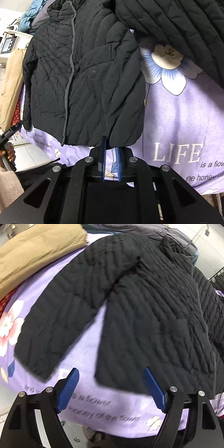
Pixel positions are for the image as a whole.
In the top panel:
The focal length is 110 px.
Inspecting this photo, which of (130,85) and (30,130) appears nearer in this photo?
(130,85)

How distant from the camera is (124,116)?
121mm

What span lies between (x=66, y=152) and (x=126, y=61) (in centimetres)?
31.5

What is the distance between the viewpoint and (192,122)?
5.65 inches

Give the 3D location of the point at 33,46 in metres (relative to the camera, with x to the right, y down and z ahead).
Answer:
(-0.411, -0.350, 0.360)

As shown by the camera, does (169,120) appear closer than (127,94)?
No

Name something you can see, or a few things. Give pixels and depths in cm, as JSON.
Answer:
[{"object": "sheet", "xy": [188, 120], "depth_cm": 14.8}]

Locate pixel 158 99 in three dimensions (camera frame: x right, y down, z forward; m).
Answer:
(0.083, -0.022, 0.175)

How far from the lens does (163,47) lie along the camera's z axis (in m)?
0.16

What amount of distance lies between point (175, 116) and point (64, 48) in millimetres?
367

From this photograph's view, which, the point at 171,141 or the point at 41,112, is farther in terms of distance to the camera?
the point at 41,112

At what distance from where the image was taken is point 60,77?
0.29m

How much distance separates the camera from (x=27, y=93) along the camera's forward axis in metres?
0.40

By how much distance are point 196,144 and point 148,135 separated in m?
0.10

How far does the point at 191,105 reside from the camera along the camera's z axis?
145mm

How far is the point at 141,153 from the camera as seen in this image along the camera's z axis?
19.0 centimetres

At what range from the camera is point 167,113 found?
0.17 metres

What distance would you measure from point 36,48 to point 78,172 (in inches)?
23.24
